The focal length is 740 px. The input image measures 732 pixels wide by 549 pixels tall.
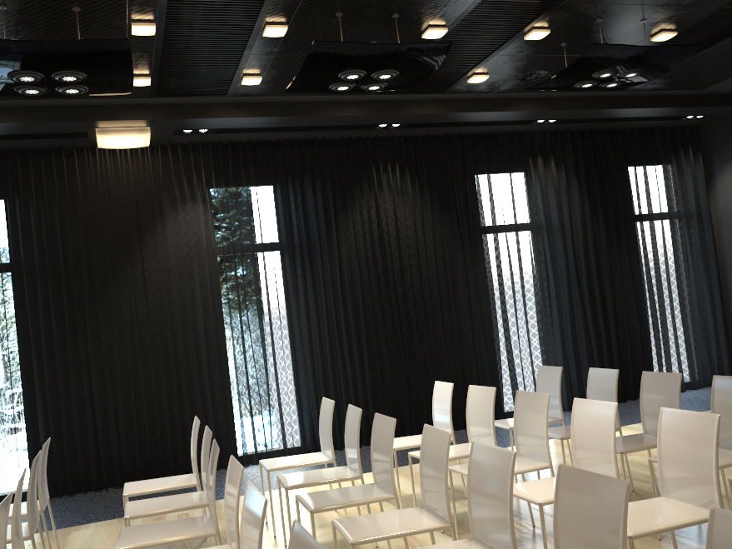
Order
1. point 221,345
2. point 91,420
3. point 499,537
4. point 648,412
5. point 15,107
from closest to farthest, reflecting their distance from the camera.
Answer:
point 499,537
point 648,412
point 15,107
point 91,420
point 221,345

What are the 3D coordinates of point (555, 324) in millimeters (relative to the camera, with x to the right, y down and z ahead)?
(2325, 612, 9038)

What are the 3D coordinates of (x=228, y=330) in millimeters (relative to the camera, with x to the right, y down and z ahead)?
(-1450, 590, 7782)

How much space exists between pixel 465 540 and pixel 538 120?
259 inches

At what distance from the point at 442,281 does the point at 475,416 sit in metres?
3.50

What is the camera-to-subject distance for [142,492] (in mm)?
4846

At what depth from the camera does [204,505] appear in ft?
14.2

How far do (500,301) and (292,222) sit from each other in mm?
2625

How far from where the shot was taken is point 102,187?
7.56m

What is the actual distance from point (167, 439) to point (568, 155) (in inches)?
229

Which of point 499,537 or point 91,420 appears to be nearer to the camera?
point 499,537

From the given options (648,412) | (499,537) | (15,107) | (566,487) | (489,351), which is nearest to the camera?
(566,487)

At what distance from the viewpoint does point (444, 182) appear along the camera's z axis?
28.8 feet

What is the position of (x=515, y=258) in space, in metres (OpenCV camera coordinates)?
(1.81, -0.19, 8.93)

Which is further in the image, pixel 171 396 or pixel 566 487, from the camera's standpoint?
pixel 171 396

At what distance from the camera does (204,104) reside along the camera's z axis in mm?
7166

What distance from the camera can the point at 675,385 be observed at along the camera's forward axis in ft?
15.4

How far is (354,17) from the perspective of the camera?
5549mm

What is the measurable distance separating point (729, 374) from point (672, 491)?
23.3 feet

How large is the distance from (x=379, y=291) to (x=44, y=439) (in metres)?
3.73

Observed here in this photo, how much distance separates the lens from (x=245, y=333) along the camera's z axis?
7893 millimetres

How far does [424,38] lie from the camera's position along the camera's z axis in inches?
242

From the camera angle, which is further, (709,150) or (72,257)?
(709,150)
